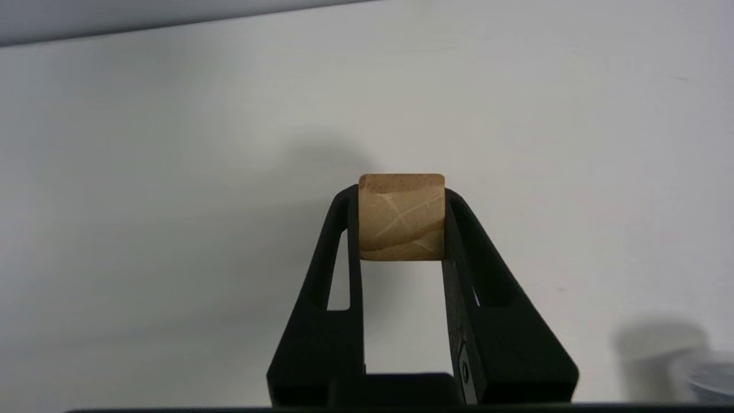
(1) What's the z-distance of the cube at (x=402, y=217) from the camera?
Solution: About 11.4 cm
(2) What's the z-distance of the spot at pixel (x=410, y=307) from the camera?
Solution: About 17.0 cm
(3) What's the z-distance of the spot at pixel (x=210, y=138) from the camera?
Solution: About 17.1 cm
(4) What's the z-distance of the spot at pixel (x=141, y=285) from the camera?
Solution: About 16.7 cm
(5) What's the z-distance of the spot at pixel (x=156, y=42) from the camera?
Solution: About 17.3 cm
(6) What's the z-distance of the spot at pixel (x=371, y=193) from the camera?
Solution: About 11.4 cm
